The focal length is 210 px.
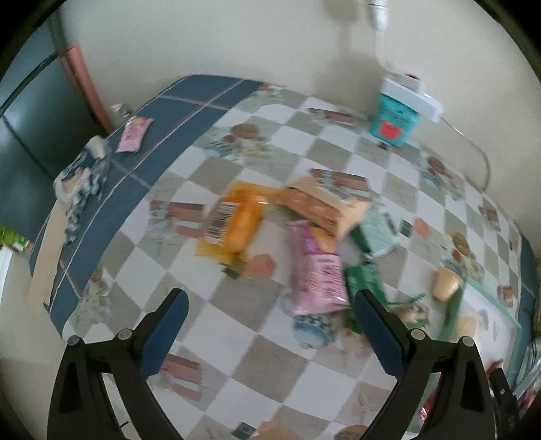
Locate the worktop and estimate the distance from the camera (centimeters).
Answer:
(243,304), 22.1 centimeters

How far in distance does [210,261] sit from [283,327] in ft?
0.374

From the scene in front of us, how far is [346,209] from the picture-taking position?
0.687 ft

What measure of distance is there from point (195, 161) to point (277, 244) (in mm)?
191

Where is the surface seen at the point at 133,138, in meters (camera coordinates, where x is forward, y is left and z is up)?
(0.309, 0.265, 0.182)

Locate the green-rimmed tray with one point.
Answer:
(454,314)

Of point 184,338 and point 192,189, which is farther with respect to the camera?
point 192,189

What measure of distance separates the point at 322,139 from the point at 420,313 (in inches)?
12.09

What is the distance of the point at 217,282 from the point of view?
231mm

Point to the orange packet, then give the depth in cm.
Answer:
(236, 220), 21.9 cm

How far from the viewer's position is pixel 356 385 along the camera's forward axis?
178 mm

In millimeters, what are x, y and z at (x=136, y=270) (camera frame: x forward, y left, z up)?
(234, 178, -50)

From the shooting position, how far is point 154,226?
26.0 centimetres

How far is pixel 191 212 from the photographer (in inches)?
10.57

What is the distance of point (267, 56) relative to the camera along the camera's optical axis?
1.158ft

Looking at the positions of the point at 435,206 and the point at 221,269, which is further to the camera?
the point at 435,206

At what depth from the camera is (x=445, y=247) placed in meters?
0.244

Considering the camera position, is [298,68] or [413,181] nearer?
[413,181]

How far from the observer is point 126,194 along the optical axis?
0.930 ft

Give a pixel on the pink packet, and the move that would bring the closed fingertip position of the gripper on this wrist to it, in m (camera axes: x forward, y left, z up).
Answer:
(318,270), offset (0.070, -0.048, -0.003)

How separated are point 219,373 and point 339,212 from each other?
219mm
